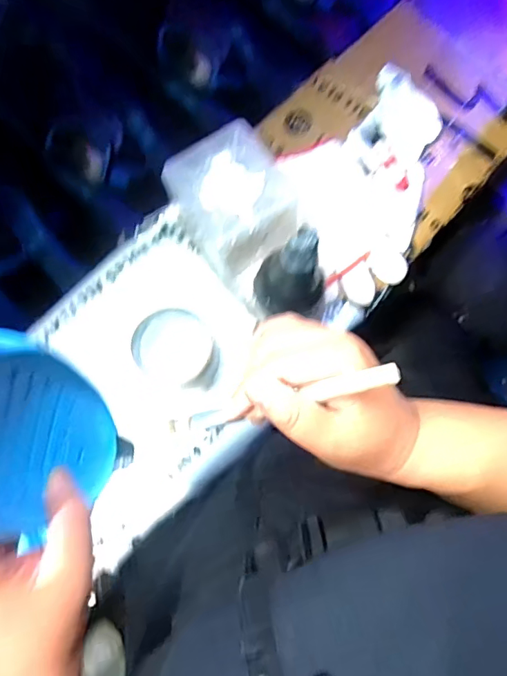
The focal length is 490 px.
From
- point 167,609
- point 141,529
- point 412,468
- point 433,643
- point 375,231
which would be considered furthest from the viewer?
point 375,231

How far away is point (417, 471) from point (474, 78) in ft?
1.776

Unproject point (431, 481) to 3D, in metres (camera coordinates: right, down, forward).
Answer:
(0.108, 0.087, 0.299)

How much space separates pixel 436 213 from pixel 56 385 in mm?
465

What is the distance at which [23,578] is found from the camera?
0.248m

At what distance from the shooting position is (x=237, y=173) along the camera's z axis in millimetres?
465

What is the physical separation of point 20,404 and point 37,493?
51 millimetres

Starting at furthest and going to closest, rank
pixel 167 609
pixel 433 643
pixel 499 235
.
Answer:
pixel 499 235 → pixel 167 609 → pixel 433 643

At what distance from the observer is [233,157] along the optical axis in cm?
47.1

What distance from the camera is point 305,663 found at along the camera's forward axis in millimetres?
211

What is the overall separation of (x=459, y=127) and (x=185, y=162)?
1.121ft

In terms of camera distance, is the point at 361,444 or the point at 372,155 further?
the point at 372,155

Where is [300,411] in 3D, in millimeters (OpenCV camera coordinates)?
(25, 39, 261)

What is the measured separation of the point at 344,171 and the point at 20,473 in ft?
1.544

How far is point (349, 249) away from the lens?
1.809 ft

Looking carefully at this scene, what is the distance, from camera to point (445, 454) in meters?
0.299

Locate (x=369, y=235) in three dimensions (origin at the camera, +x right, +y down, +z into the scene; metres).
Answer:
(0.130, -0.115, 0.552)

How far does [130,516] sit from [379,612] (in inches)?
13.28

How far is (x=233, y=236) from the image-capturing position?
1.479 ft

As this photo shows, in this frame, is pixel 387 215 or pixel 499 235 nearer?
pixel 387 215

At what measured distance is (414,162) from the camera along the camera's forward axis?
22.43 inches

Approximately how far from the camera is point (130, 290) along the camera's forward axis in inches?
21.69
